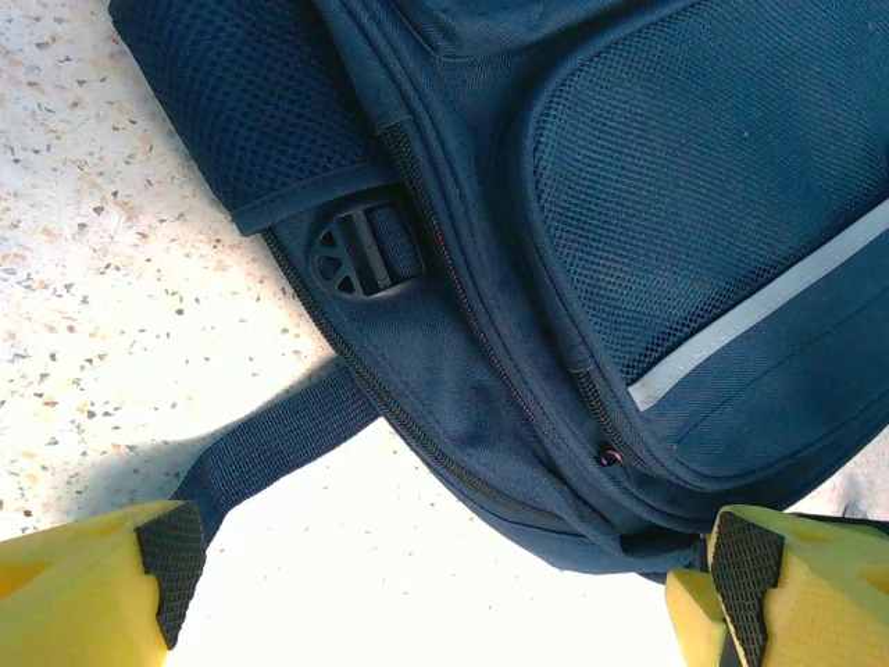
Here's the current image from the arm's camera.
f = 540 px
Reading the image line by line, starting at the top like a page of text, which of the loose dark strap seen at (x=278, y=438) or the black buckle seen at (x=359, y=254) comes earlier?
the black buckle
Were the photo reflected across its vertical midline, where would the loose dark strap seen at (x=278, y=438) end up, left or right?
right
